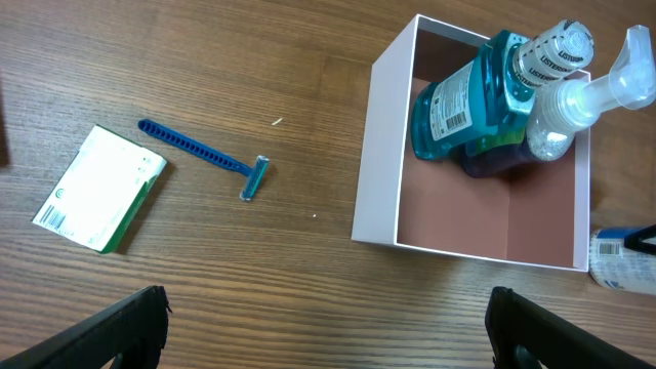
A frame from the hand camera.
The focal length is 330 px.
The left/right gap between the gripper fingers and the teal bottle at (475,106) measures twelve centimetres right.
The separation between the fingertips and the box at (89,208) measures twenty-four centimetres.
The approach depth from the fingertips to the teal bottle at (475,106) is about nineteen centimetres.
